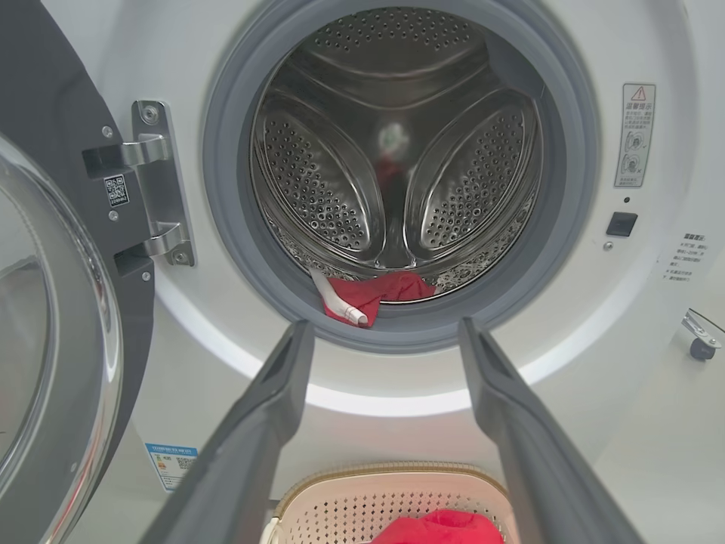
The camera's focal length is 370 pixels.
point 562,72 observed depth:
218 mm
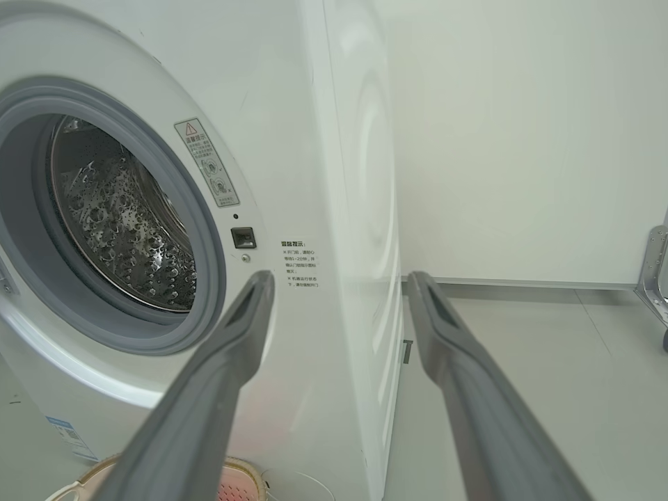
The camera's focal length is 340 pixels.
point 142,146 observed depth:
266 mm
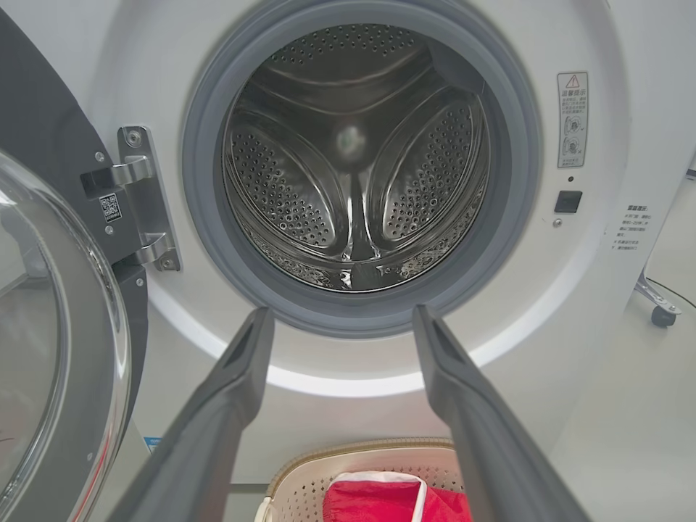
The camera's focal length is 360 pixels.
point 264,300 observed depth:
322 mm
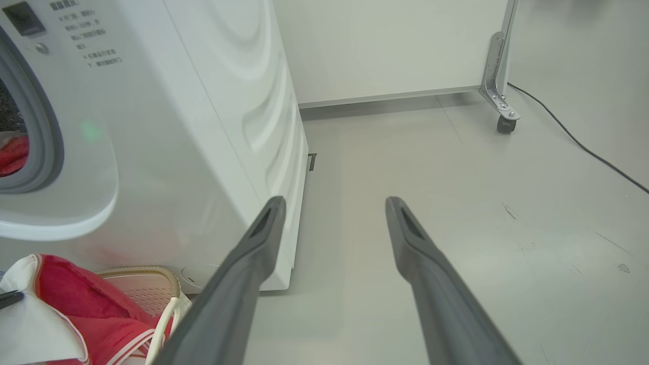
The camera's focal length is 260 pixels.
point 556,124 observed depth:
639 mm
